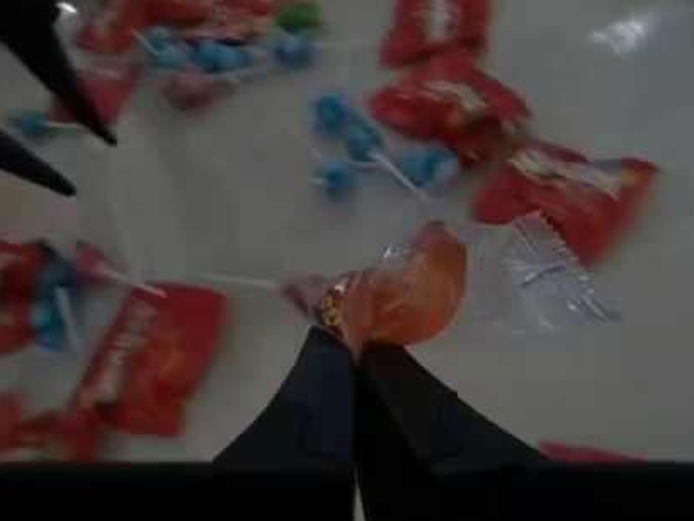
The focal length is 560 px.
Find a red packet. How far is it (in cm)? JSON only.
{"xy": [439, 11], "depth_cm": 38.3}
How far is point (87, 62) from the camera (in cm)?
48.7
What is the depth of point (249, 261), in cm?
32.6
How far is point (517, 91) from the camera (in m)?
0.34
